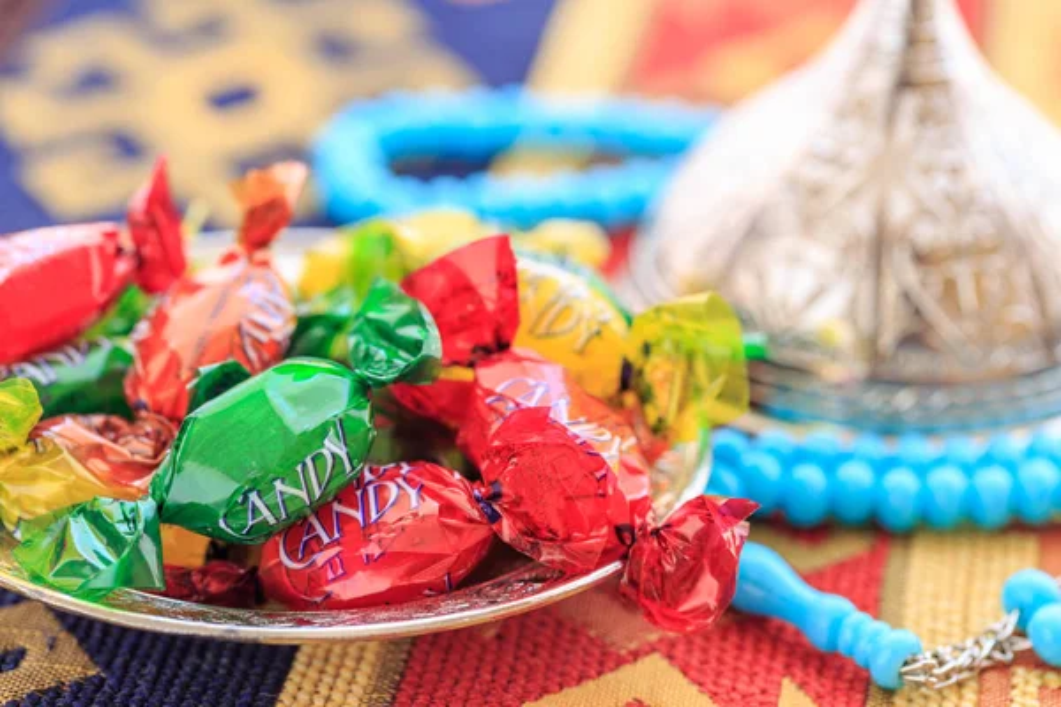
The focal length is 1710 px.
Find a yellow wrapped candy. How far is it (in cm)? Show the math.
Pixel: (430, 244)
Opposite edges: (303, 258), (603, 230)
Size in pixels = sqrt((603 - 303)^2 + (258 - 230)^2) = 301 px
Actual size ≈ 4.5 cm
Depth = focal length * actual size / size in pixels = 1710 * 4.5 / 301 = 25.6 cm
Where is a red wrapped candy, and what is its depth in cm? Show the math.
Pixel: (564, 455)
Opposite edges: (409, 278), (709, 624)
Size in pixels = sqrt((709 - 409)^2 + (624 - 278)^2) = 458 px
Actual size ≈ 5.3 cm
Depth = focal length * actual size / size in pixels = 1710 * 5.3 / 458 = 19.8 cm
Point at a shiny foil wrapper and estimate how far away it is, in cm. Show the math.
Pixel: (221, 304)
Opposite edges: (152, 410), (305, 168)
Size in pixels = sqrt((305 - 152)^2 + (410 - 168)^2) = 286 px
Actual size ≈ 3.7 cm
Depth = focal length * actual size / size in pixels = 1710 * 3.7 / 286 = 22.1 cm
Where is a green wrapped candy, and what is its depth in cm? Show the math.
Pixel: (246, 455)
Opposite edges: (41, 582), (437, 331)
Size in pixels = sqrt((437 - 41)^2 + (582 - 331)^2) = 469 px
Actual size ≈ 5.3 cm
Depth = focal length * actual size / size in pixels = 1710 * 5.3 / 469 = 19.3 cm
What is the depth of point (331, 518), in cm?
20.0
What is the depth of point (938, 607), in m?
0.232
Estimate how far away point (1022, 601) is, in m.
0.220
